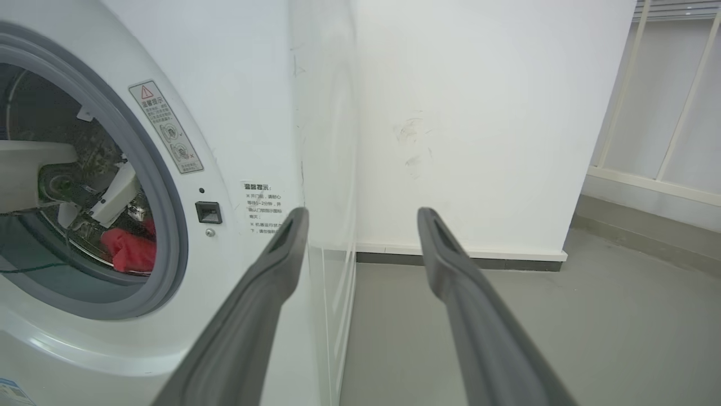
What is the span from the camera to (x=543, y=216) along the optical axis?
0.875 m

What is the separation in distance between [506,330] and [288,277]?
0.060 meters

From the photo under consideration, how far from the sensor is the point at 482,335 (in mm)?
65

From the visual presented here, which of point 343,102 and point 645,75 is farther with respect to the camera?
point 645,75

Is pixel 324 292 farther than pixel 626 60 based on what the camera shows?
No

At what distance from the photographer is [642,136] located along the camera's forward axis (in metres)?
1.113

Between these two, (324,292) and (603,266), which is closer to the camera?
(324,292)

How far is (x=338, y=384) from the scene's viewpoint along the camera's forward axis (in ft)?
1.685

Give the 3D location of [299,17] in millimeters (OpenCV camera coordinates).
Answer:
(-42, -131, 197)

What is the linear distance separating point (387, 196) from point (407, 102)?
0.961ft

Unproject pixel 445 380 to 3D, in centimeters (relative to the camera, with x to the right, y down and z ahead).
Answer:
(18.8, 39.4, 59.5)

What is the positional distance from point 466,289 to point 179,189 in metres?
0.275

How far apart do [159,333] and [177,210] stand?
0.651ft

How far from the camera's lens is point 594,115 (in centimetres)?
75.5

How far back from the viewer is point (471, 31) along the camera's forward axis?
27.80 inches

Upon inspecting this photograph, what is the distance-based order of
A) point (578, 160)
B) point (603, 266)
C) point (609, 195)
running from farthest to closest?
point (609, 195)
point (603, 266)
point (578, 160)

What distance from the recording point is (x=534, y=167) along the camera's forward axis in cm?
82.1

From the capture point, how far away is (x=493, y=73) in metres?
0.737

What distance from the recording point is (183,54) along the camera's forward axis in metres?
0.194

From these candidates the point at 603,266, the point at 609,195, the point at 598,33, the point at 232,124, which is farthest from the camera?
the point at 609,195

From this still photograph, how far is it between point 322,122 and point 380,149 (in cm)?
57.0

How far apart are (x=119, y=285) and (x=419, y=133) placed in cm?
74.9

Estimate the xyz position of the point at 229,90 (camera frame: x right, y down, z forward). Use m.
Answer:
(-0.094, -0.080, 0.202)
